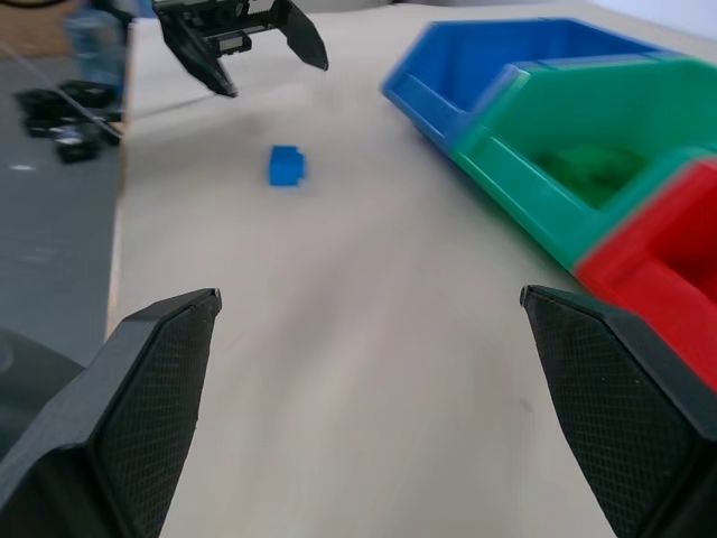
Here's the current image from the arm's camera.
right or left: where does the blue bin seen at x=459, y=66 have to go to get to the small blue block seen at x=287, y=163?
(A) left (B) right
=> A
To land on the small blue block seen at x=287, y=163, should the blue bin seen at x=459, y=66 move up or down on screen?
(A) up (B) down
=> B
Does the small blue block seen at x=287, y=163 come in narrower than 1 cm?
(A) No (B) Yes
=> A
